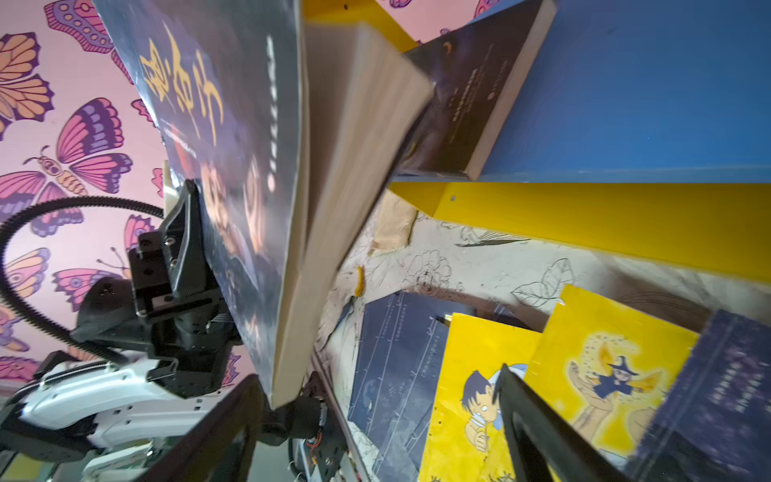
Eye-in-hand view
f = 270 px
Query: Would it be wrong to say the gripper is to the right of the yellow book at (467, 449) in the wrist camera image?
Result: Yes.
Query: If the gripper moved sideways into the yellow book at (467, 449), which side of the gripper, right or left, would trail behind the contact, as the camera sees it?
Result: Left.
